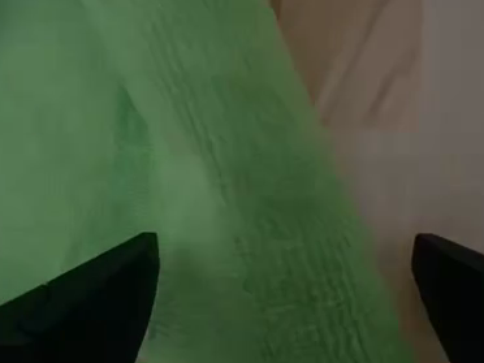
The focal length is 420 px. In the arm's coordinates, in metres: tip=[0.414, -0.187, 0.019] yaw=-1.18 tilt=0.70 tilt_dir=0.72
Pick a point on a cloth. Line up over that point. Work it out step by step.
Cloth: pixel (266, 245)
Going straight down, the gripper lands at: (304, 264)
Gap right in the picture ~ -0.011 m
Gap up in the picture ~ 0.005 m
Picture right, in the arm's axes = (cos(yaw), sin(yaw)) = (cos(-1.18), sin(-1.18)) = (0.381, -0.925)
Picture up, in the arm's axes = (-sin(yaw), cos(yaw)) = (0.925, 0.381)
Move = gap right * picture right + gap up * picture up = -0.011 * (0.381, -0.925) + 0.005 * (0.925, 0.381) = (0.000, 0.012) m
Target = tip + move = (0.414, -0.187) + (0.000, 0.012) = (0.414, -0.175) m
Length of the move = sqrt(0.000**2 + 0.012**2) = 0.012 m
Already lined up (within 0.02 m)? 0.012 < 0.02, so yes
